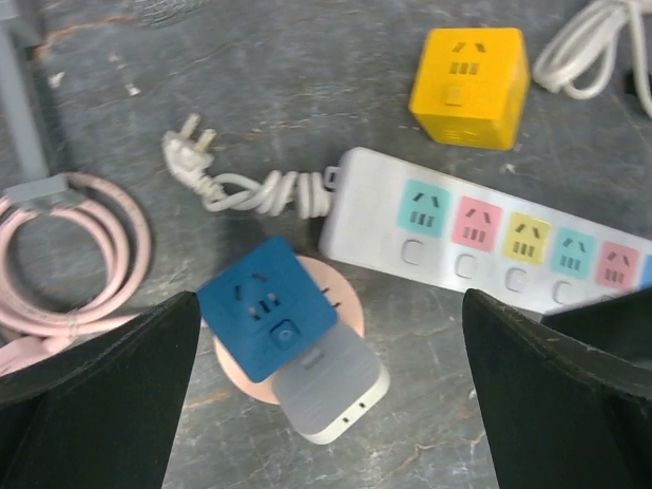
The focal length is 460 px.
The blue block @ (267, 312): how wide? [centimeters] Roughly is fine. 6 cm
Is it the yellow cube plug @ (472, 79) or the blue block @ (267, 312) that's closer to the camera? the blue block
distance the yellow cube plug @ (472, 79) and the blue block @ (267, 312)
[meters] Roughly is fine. 0.19 m
